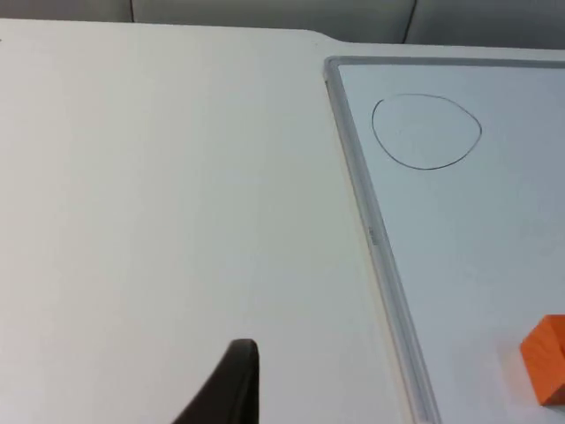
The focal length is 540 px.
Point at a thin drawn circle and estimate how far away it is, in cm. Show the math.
Position in the image: (433, 96)
Edge pixels: (372, 131), (482, 131)
Apparent size = 482 − 372 = 110 px
True size ≈ 12.6 cm
Distance = focal length × true size / apparent size = 540 × 12.6 / 110 = 61.9 cm
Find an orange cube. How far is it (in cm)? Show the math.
Position in the image: (542, 349)
Edge pixels: (542, 319), (542, 405)
Apparent size = 405 − 319 = 86 px
True size ≈ 6.3 cm
Distance = focal length × true size / apparent size = 540 × 6.3 / 86 = 39.6 cm
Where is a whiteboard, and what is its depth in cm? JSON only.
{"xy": [454, 145], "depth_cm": 59.8}
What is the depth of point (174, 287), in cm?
45.2
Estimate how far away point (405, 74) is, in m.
0.685
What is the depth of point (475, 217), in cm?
52.8
